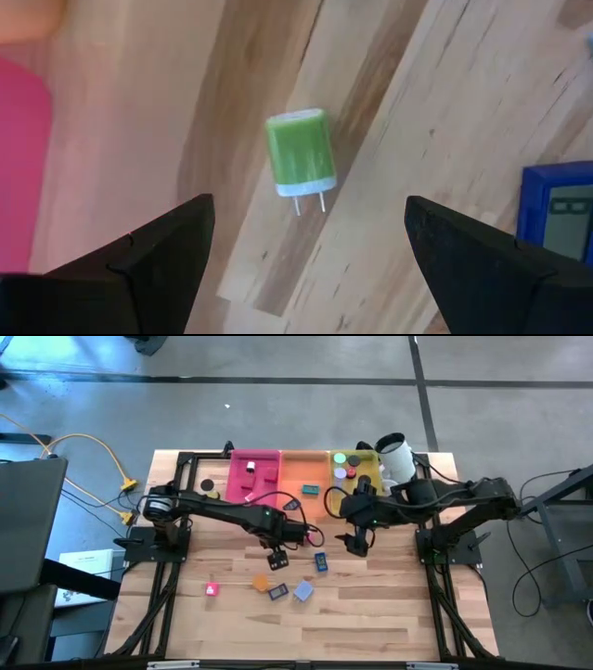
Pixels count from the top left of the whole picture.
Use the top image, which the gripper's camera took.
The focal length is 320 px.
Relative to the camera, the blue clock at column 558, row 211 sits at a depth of 0.159 m.
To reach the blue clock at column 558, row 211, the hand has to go right.
